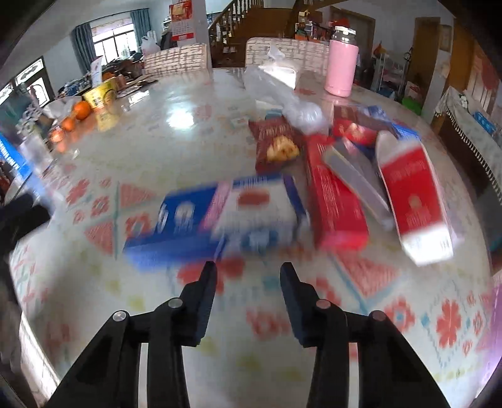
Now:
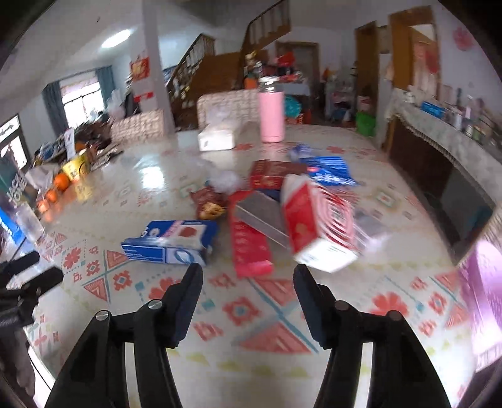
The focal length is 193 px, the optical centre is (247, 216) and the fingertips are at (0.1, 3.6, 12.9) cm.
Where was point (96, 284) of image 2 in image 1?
[101, 228]
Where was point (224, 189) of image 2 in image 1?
[303, 125]
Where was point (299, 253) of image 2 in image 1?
[411, 234]
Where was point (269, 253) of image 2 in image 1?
[364, 223]
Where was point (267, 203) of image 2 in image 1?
[361, 158]
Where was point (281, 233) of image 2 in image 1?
[382, 201]
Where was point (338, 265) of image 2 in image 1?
[433, 260]
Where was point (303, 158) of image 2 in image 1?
[381, 120]
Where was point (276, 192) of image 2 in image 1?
[365, 148]
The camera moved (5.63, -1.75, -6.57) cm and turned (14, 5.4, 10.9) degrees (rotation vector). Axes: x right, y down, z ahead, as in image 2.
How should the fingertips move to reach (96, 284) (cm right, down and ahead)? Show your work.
In image 1: (101, 228)
Lens distortion: too large to triangulate
Depth by eye ≈ 19.8 cm
Right of the camera ≈ -21.6 cm
Down from the camera ≈ 9.6 cm
Offset = (right, down, depth) - fingertips = (-21.6, 9.6, 19.8) - (0.1, 3.6, 12.9) = (-21.7, 6.0, 6.9) cm
Between the fingers? no
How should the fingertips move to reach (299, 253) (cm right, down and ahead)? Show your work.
In image 1: (411, 234)
Lens distortion: too large to triangulate
Depth by eye ≈ 15.8 cm
Right of the camera ≈ 4.4 cm
Down from the camera ≈ 3.1 cm
Offset = (right, down, depth) - fingertips = (4.4, 3.1, 15.8) - (0.1, 3.6, 12.9) = (4.3, -0.5, 2.9) cm
Between the fingers? no
